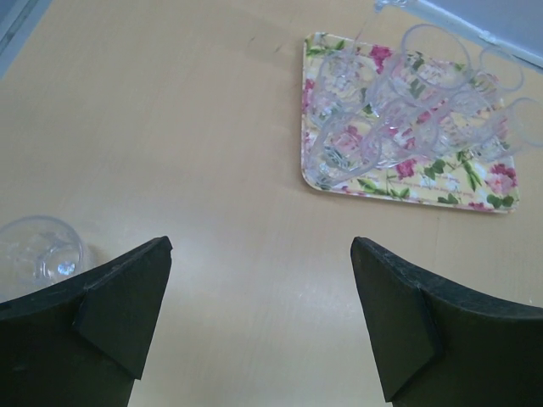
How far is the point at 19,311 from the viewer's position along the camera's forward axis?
0.07m

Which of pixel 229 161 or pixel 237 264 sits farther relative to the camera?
pixel 229 161

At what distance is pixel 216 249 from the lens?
1.096ft

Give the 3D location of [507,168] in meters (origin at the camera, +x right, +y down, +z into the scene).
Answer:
(0.313, -0.053, 0.440)

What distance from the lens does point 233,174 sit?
35.9 centimetres

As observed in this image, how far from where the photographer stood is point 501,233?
0.42 metres

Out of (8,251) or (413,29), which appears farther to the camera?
(413,29)

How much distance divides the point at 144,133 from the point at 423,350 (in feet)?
1.11

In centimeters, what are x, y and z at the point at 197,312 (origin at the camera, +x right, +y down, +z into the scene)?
(-7.3, 9.9, 31.4)

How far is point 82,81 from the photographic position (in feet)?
1.14

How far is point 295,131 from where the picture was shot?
0.39m

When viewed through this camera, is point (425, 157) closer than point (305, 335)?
No

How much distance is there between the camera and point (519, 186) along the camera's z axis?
45.1 centimetres

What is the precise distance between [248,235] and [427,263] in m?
0.21

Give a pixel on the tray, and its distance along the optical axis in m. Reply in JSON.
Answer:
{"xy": [424, 182], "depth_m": 0.411}

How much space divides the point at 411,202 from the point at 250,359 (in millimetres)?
247

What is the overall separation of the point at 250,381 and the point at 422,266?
0.750 feet

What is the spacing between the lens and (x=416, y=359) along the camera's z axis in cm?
8.6
